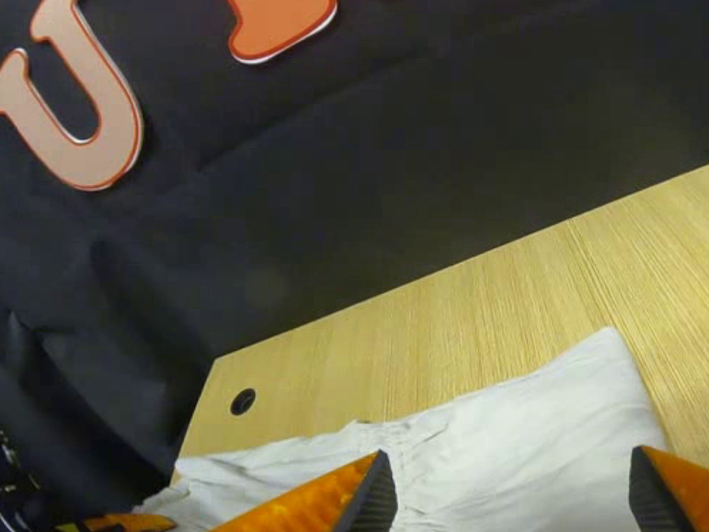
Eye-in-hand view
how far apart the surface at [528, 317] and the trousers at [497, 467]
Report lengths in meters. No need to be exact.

About 0.20m.

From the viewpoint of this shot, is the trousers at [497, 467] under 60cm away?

Yes.

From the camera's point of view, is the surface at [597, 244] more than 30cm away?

Yes.

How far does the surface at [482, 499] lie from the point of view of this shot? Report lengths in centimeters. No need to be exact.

About 31cm.

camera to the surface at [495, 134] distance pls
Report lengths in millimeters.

About 461mm.

